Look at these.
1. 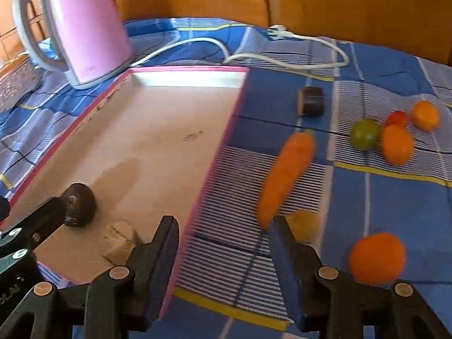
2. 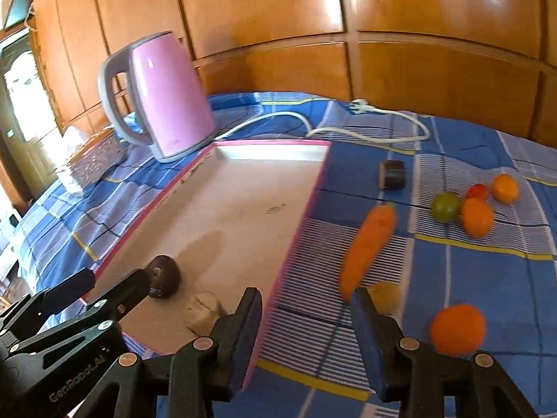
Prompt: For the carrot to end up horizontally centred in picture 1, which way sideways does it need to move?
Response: Left

